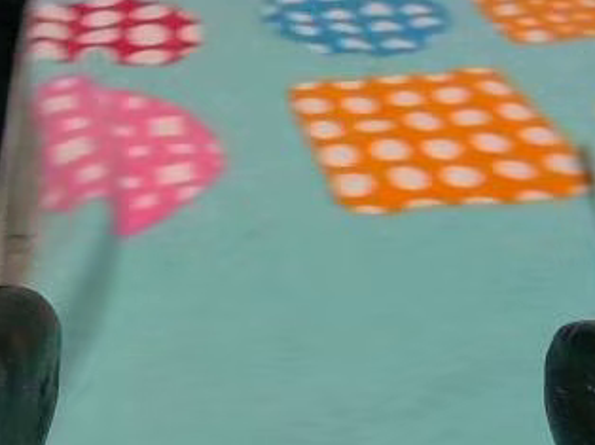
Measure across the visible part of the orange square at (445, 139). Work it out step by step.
Real size ≈ 13.5 cm
Opposite edges: (314, 151), (553, 130)
Size in pixels = √((553 − 314)² + (151 − 130)²) = 240 px
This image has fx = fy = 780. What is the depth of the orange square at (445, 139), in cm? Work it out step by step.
Depth = focal length × real size / size in pixels = 780 × 13.5 / 240 = 43.9 cm
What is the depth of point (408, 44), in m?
0.513
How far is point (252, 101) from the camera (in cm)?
44.9
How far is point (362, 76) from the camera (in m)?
0.475
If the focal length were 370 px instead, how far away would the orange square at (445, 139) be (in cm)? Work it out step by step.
Depth = focal length × real size / size in pixels = 370 × 13.5 / 240 = 20.8 cm
